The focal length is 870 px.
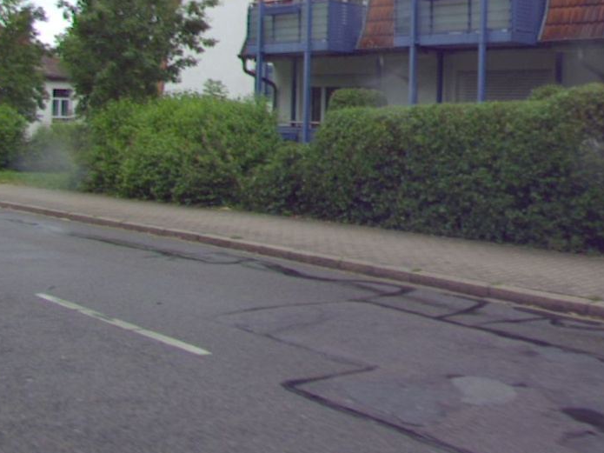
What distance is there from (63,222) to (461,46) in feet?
25.1

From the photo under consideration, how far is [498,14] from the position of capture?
14.7 meters

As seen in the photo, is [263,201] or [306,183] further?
[263,201]

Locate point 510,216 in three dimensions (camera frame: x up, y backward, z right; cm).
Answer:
(9, -1086, 264)

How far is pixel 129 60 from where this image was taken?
71.0ft

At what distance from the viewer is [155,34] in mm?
22478

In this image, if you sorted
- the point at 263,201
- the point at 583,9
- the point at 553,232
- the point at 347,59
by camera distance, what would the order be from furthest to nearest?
the point at 347,59, the point at 263,201, the point at 583,9, the point at 553,232

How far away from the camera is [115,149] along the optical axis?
66.4 feet

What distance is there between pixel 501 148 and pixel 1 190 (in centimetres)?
1709

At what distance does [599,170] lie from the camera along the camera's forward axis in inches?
378

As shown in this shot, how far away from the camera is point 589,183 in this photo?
9765mm

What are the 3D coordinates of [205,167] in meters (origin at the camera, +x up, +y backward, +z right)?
(1.09, -16.81, -1.74)

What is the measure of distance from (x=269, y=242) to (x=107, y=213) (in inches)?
224

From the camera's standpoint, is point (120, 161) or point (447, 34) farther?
point (120, 161)

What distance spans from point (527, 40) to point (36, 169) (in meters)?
21.4

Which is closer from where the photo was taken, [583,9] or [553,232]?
[553,232]

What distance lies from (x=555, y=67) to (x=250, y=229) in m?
6.38

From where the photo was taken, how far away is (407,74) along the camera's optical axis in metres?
18.8

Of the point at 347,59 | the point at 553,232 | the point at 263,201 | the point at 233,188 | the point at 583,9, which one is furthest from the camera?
the point at 347,59

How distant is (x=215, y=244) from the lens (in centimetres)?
1234

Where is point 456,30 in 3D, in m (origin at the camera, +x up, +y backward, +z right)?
(3.46, -15.52, 2.82)

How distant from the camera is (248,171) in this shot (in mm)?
16896

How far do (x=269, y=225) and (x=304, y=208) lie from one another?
2.81ft
